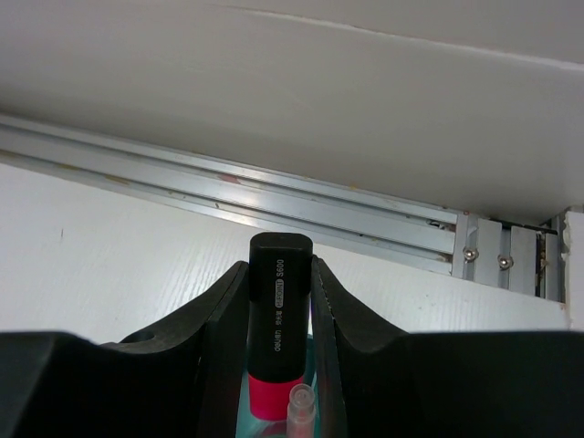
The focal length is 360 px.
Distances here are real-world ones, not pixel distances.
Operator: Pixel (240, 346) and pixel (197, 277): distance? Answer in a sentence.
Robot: In the real scene, pixel (240, 346) and pixel (197, 277) are separated by 202 mm, point to point.
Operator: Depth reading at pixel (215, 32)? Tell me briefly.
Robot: The camera is separated from pixel (215, 32) by 232 mm.
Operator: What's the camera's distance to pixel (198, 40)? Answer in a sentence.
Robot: Seen from the camera, pixel (198, 40) lies at a depth of 241 mm.
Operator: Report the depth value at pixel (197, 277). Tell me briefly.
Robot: The z-distance from the camera to pixel (197, 277) is 298 mm.
